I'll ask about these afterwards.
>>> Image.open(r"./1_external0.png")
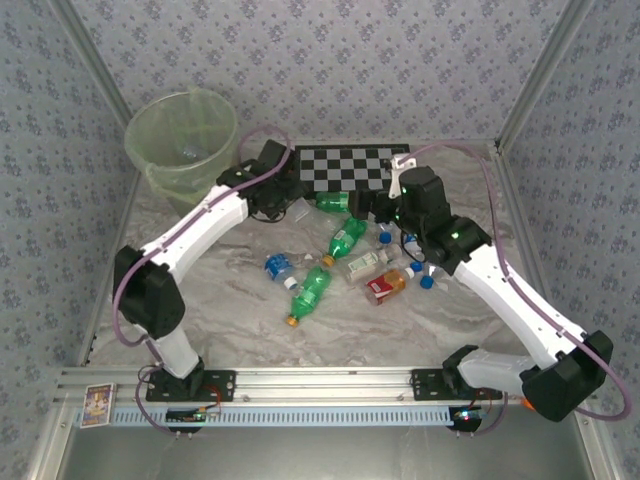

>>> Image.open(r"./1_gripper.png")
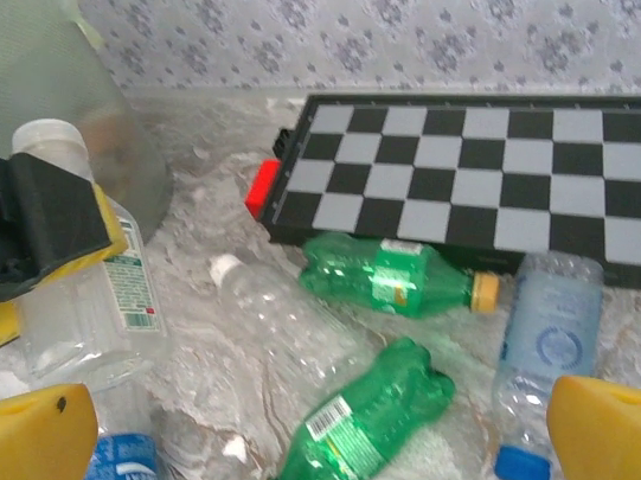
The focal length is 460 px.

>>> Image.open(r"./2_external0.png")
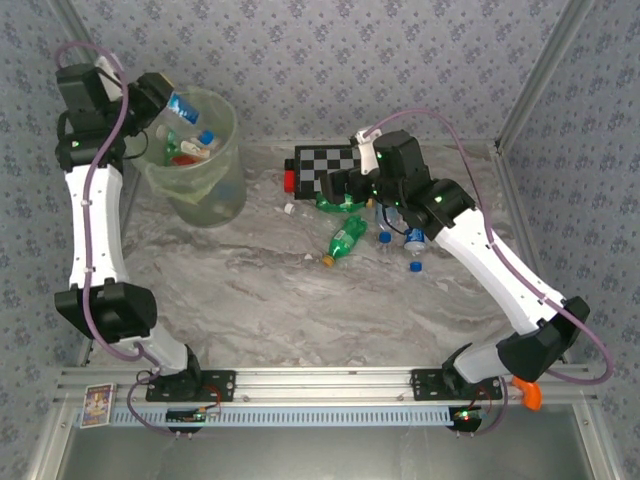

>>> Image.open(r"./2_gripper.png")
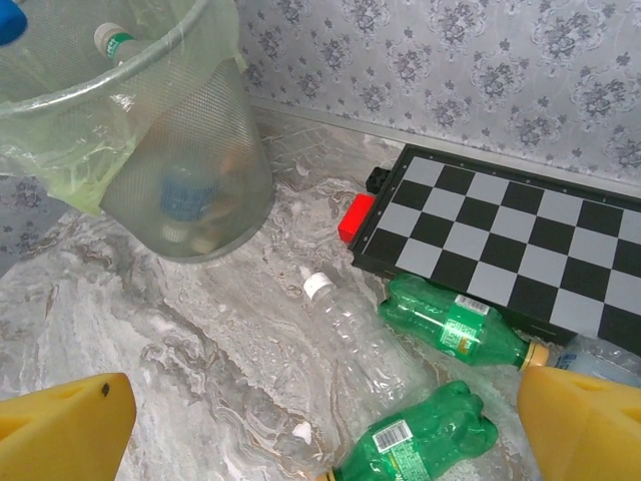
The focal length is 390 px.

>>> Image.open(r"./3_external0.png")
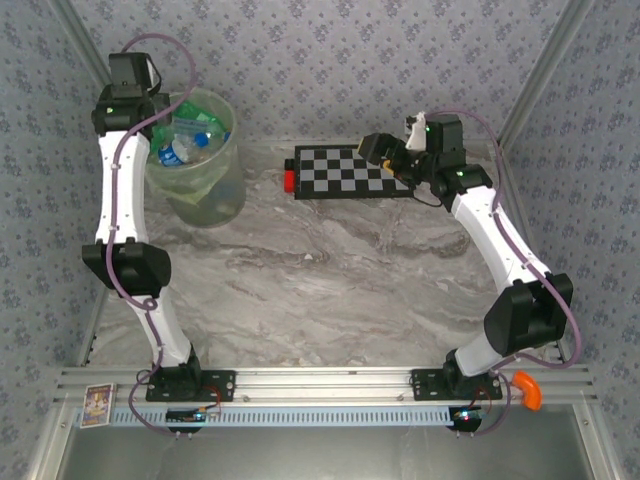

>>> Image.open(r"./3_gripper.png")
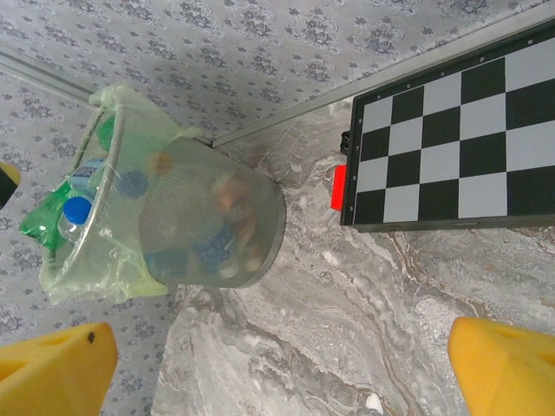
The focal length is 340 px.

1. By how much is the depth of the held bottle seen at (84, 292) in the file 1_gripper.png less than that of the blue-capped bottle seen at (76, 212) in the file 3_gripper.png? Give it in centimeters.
18.7
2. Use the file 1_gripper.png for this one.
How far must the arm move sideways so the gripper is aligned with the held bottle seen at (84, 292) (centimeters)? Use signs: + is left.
11.5
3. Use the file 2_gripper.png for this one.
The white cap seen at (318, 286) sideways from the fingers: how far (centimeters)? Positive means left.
0.4
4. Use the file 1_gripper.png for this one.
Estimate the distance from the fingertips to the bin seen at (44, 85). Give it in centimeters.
38.3
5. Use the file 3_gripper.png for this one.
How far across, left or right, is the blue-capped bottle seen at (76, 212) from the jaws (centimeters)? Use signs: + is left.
24.8
